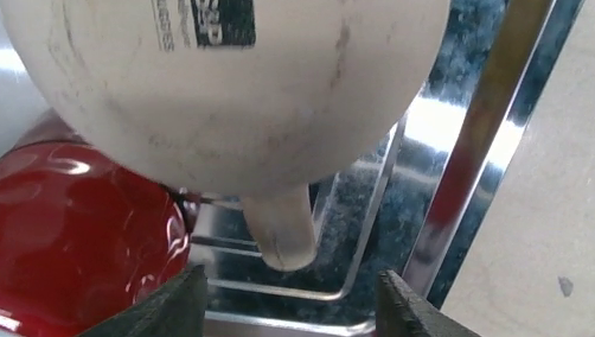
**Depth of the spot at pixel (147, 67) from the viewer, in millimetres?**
94

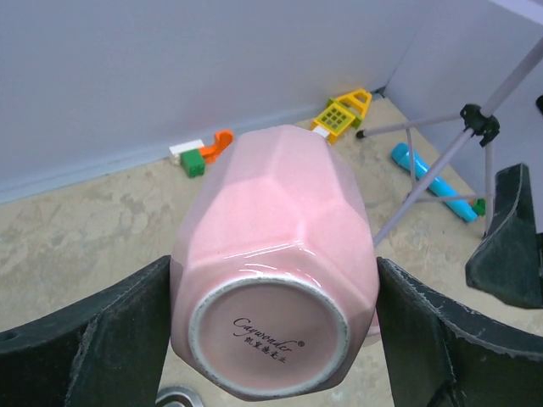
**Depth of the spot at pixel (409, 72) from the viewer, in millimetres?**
918

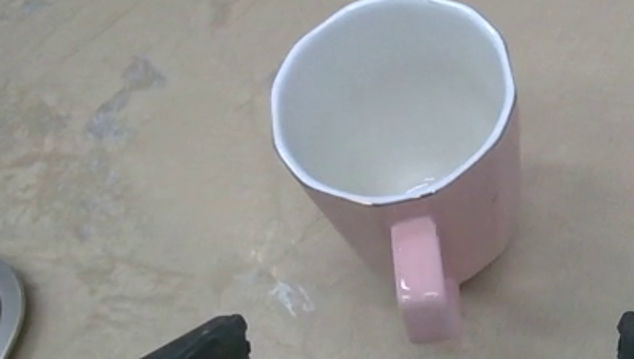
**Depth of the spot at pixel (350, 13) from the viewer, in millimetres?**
251

